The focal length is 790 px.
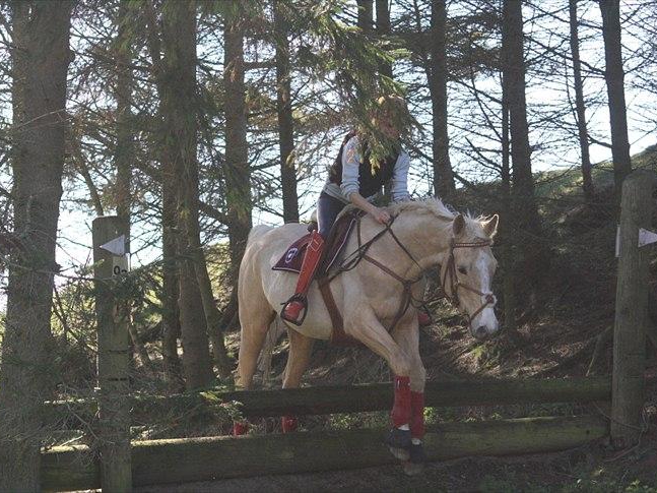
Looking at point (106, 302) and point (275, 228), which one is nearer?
point (106, 302)

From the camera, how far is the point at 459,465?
7.37 meters

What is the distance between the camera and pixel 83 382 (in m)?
5.88

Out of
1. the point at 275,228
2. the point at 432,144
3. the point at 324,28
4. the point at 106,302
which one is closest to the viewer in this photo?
the point at 106,302

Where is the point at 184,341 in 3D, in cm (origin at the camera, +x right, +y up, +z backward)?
(-203, -133, -1118)

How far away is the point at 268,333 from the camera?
890cm

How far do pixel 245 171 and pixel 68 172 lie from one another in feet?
7.25

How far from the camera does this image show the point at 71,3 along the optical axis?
6.03m

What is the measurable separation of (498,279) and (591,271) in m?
1.54

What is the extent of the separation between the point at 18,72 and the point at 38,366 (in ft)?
9.75

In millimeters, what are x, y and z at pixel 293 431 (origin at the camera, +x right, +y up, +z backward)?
(-329, -1764, -7577)

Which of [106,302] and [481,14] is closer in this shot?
[106,302]

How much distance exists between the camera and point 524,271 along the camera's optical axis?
11626 millimetres

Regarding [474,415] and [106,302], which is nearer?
[106,302]

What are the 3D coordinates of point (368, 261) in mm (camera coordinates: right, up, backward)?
(358, -138, -7173)

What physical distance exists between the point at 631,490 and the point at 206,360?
6.25 metres

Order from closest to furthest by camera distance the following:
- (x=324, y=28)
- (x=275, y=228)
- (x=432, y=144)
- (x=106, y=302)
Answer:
(x=106, y=302)
(x=324, y=28)
(x=275, y=228)
(x=432, y=144)

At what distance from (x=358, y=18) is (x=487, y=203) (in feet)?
12.4

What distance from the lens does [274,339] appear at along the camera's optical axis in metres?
8.92

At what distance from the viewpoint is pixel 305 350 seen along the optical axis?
8.43 meters

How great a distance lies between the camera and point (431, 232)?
695cm

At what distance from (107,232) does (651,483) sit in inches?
198

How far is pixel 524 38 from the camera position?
1083 centimetres
